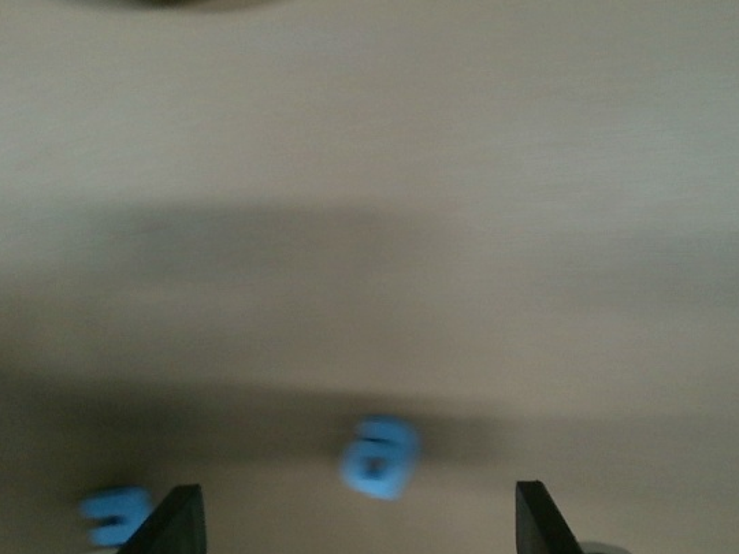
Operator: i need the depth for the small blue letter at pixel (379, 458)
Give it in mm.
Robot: Around 222 mm.
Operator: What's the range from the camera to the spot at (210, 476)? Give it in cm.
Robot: Somewhere near 23.7 cm.
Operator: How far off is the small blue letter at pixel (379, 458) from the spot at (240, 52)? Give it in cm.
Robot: roughly 17.4 cm
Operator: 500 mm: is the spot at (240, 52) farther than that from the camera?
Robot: Nope
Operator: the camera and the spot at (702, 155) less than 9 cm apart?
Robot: Nope
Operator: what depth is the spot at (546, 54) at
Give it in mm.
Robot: About 199 mm from the camera.
